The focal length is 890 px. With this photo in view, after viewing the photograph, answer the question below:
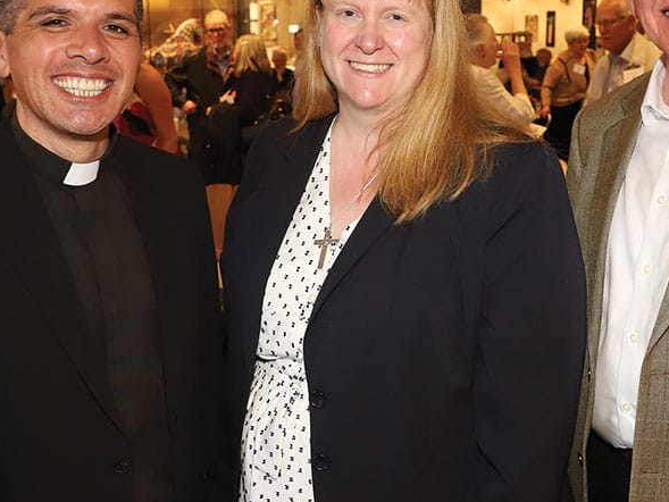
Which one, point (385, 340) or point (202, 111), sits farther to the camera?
point (202, 111)

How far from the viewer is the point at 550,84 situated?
8.39 m

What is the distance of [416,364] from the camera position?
1.61m

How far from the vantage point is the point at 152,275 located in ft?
5.77

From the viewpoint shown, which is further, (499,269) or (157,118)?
(157,118)

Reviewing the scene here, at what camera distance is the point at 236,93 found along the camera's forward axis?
590 centimetres

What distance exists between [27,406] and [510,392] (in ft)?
2.75

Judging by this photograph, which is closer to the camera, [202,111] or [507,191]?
[507,191]

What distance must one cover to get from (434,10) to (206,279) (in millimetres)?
727

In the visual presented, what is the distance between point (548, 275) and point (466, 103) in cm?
37

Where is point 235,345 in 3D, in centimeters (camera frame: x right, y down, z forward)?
(-20, 19, 186)

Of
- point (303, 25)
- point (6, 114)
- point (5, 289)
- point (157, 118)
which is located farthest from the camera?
point (157, 118)

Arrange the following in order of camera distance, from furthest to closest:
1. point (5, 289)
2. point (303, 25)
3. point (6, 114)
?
point (6, 114), point (303, 25), point (5, 289)

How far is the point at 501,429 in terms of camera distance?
162 centimetres

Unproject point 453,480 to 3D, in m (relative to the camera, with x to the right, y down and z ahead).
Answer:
(0.22, 0.43, 1.68)

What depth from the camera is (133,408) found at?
170cm

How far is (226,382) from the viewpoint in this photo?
198 cm

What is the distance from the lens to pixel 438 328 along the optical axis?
1.59 meters

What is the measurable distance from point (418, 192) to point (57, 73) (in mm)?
691

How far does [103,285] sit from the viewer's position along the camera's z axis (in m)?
1.70

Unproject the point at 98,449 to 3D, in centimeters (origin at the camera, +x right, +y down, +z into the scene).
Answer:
(-42, 35, 164)

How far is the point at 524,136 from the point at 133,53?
30.1 inches

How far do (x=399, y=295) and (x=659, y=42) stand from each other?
732 millimetres
